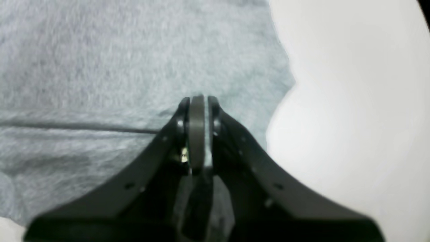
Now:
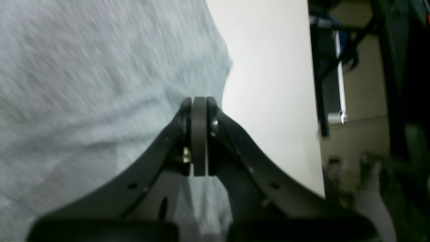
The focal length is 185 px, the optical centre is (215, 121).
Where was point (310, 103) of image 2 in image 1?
out of view
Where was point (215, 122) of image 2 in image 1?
on the gripper
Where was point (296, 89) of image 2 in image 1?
out of view
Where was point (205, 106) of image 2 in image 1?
on the gripper
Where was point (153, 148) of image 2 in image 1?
on the gripper
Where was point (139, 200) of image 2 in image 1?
on the gripper
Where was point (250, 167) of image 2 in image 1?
on the gripper
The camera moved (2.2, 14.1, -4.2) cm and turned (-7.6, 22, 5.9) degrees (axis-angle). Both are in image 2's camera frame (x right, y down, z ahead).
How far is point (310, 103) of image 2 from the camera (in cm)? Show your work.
Match in image 1: out of view, so can't triangulate
Estimated depth: about 30.8 cm
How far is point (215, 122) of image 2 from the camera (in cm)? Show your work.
Match in image 1: it moves with the camera, so can't triangulate
Estimated depth: about 9.6 cm
